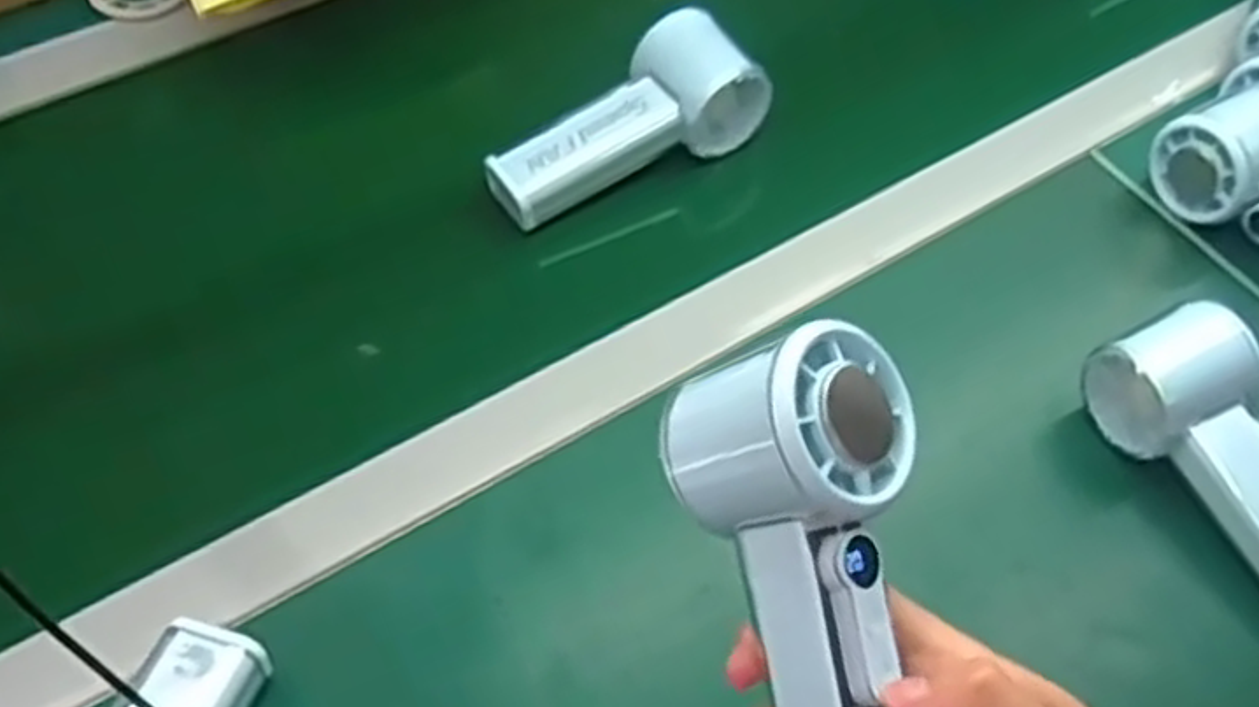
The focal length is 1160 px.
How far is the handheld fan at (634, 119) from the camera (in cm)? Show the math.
Endpoints: (518, 226), (741, 48)
True span ≈ 14.7 cm
Apparent span = sqrt((741 - 518)^2 + (226 - 48)^2) = 285 px
Distance = focal length * true span / apparent span = 1160 * 14.7 / 285 = 59.8 cm
